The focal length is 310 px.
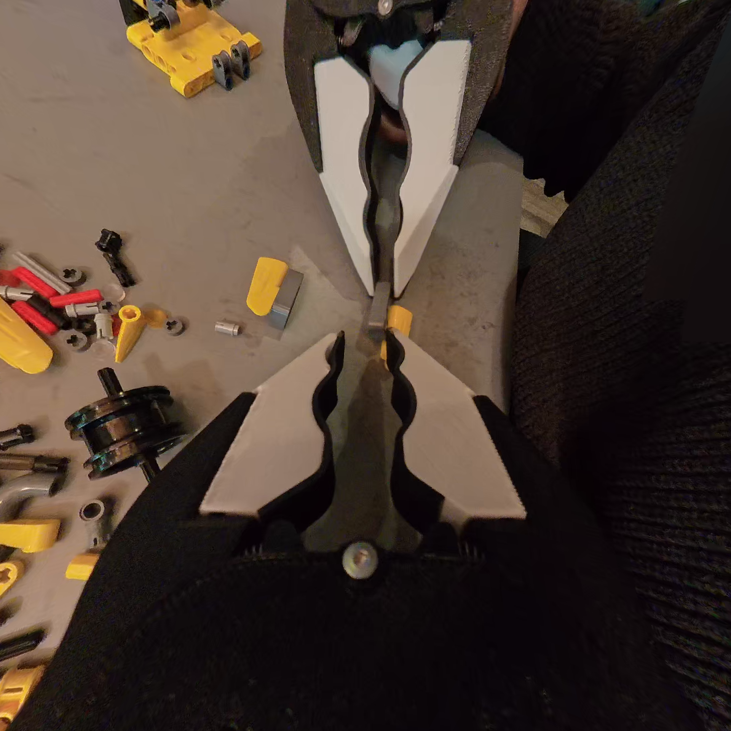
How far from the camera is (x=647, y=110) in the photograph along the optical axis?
0.554 ft

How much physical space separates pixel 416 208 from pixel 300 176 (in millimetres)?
86

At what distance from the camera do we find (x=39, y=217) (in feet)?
0.427

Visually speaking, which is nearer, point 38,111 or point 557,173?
point 38,111

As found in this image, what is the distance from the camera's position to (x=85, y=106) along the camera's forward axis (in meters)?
0.150

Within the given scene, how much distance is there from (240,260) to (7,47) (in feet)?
0.471

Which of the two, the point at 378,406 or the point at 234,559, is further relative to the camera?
the point at 378,406

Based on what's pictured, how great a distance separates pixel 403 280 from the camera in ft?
0.524

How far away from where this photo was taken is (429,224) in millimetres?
145

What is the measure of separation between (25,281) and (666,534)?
25.5cm

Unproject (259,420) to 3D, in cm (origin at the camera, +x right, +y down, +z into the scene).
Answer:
(-2.9, 1.5, 8.5)

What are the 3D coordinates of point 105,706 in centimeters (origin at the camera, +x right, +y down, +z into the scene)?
(-3.2, 4.2, 3.8)

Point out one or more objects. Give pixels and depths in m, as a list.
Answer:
- yellow built assembly (190, 43): 0.172 m
- grey table (178, 178): 0.157 m
- grey block (287, 299): 0.144 m
- axle (122, 431): 0.099 m

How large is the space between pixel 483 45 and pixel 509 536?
16.5 cm

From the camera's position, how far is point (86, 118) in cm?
14.9

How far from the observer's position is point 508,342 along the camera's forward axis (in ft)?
0.670

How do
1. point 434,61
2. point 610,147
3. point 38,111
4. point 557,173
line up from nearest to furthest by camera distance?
point 434,61
point 38,111
point 610,147
point 557,173

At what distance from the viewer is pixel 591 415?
15.0 centimetres
